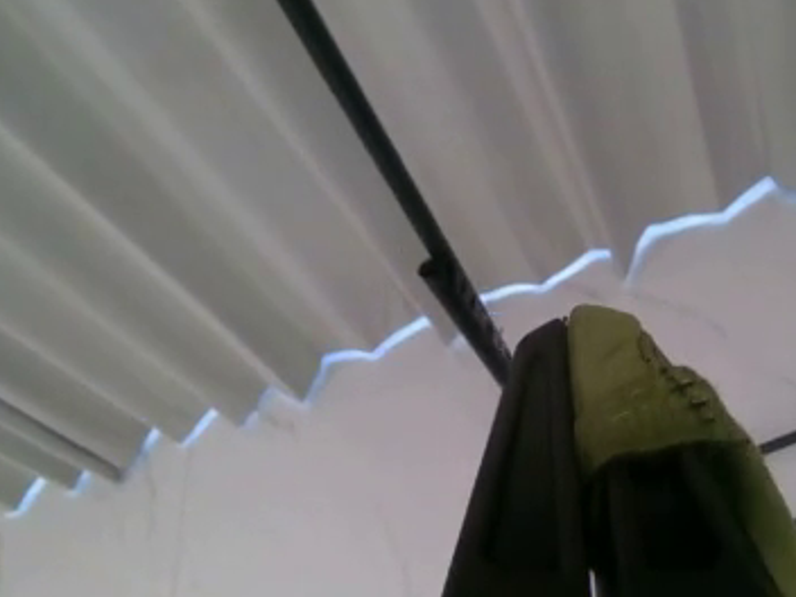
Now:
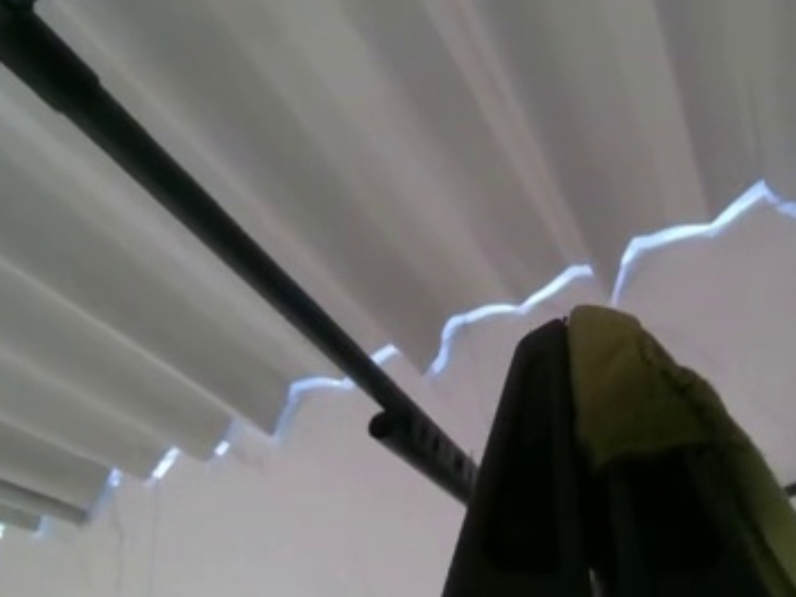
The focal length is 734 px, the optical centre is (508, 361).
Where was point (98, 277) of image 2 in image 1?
[164, 226]
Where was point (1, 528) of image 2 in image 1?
[42, 482]
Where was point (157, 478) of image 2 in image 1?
[192, 440]
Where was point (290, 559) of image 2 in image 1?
[316, 509]
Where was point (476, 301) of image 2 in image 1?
[501, 280]
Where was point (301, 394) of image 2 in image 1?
[332, 366]
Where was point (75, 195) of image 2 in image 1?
[154, 146]
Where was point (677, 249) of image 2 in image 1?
[689, 236]
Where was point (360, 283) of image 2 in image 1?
[397, 250]
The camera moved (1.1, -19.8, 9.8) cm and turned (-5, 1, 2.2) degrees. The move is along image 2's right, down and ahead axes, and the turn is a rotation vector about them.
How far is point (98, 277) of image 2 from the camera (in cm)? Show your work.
Match in image 1: (164, 226)
Lens distortion: small
With the camera's turn undone = (164, 226) rotated by (5, -1, -2.2) degrees = (135, 171)
Disparity in y = 171 − 277 = -106 px
Pixels from centre = 171 − 361 = -190 px
Depth = (focal length × move down − pixels from centre × move ahead) ÷ disparity = (734 × (-19.8) − (-190) × 9.8) ÷ (-106) = (-14533.2 − (-1862)) ÷ (-106) = -12671.2 ÷ (-106) = 119.5 cm
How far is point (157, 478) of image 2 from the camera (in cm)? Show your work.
Match in image 1: (192, 440)
Lens distortion: small
With the camera's turn undone = (192, 440) rotated by (5, -1, -2.2) degrees = (181, 388)
Disparity in y = 388 − 478 = -90 px
Pixels from centre = 388 − 361 = 27 px
Depth = (focal length × move down − pixels from centre × move ahead) ÷ disparity = (734 × (-19.8) − 27 × 9.8) ÷ (-90) = (-14533.2 − 264.6) ÷ (-90) = -14797.8 ÷ (-90) = 164.4 cm
